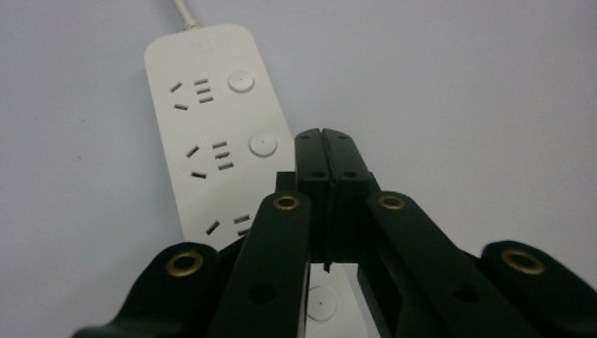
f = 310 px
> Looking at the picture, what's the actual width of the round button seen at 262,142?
15 millimeters
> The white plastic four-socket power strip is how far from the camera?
170 millimeters
